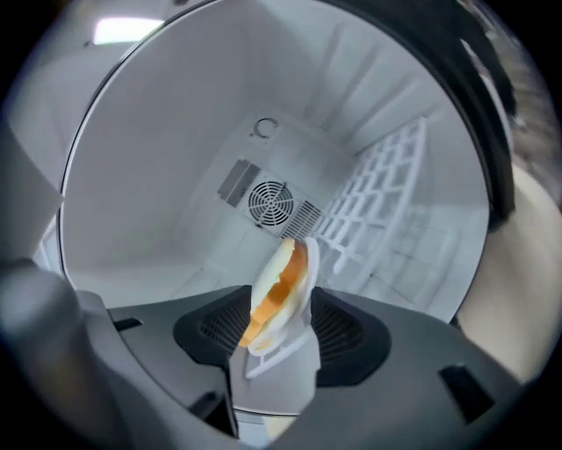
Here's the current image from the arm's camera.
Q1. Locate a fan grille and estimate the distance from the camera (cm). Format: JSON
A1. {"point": [270, 204], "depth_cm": 23.2}

